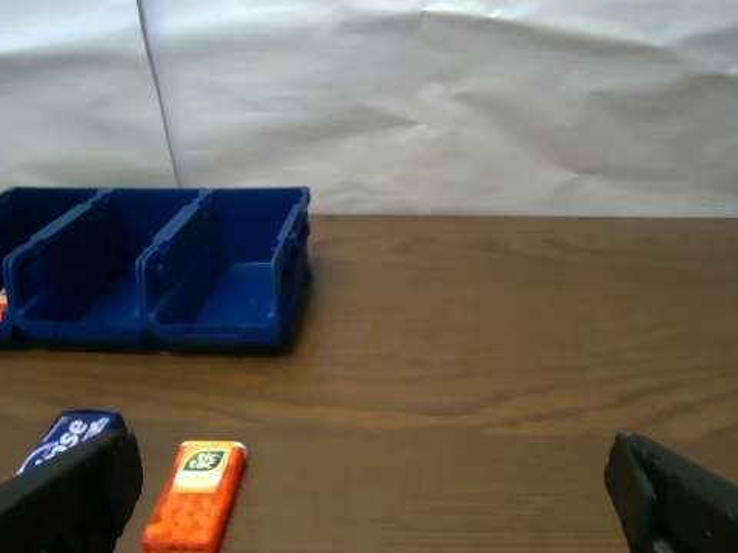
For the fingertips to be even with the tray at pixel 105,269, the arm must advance 33.3 centimeters.
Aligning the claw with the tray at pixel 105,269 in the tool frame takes 25.8 centimeters left and 13.5 centimeters down.
